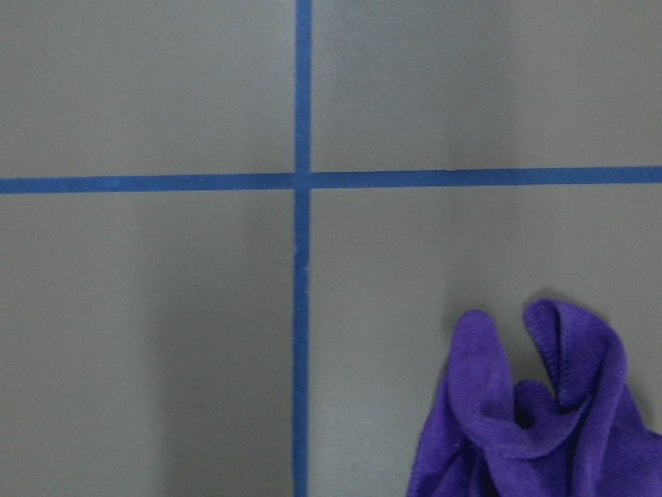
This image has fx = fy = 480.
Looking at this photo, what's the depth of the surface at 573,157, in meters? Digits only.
0.287
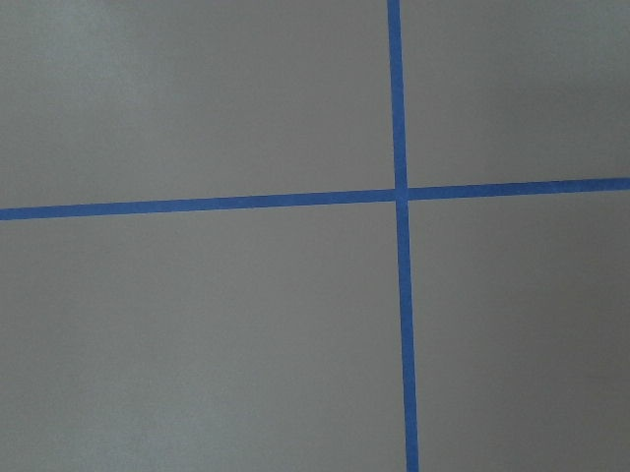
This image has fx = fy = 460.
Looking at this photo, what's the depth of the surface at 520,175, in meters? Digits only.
0.364
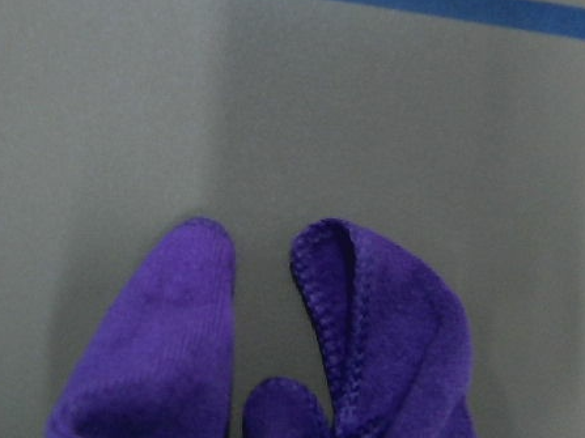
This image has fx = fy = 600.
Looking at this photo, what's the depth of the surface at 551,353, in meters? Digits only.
0.192
